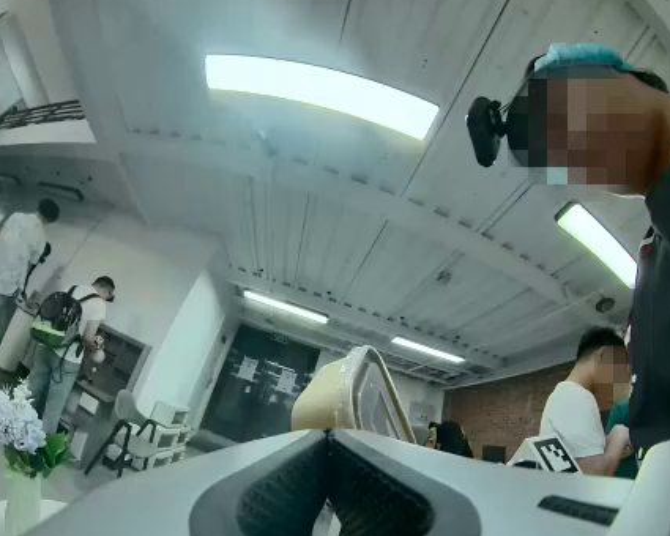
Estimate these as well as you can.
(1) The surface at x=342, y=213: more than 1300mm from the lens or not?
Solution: Yes.
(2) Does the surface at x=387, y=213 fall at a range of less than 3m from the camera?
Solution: Yes.
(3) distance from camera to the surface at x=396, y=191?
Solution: Around 209.5cm.
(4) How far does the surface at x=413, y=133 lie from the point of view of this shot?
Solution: It's about 124.6cm away.
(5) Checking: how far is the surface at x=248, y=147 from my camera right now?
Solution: I'd say 203.0cm.
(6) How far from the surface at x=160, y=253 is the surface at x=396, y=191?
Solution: Approximately 299.9cm.
